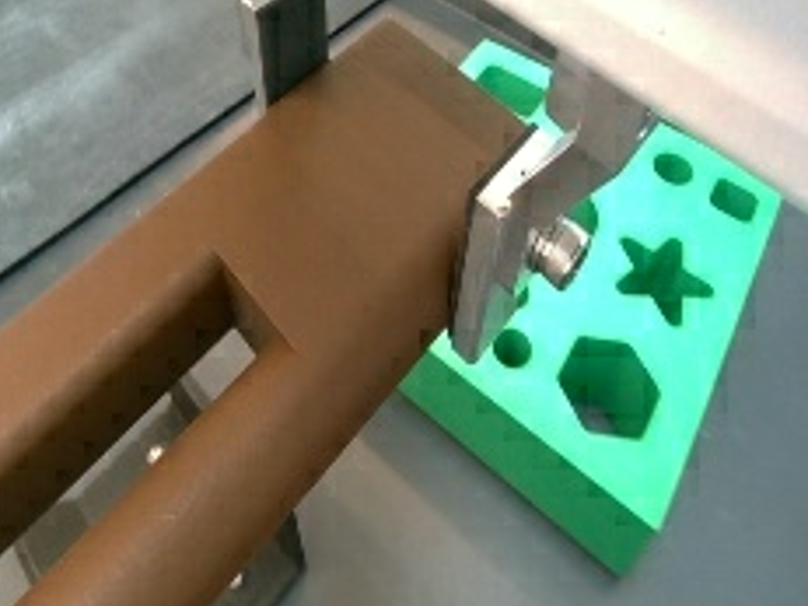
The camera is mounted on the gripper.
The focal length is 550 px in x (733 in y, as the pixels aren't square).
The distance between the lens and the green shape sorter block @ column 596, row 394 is 333 mm.
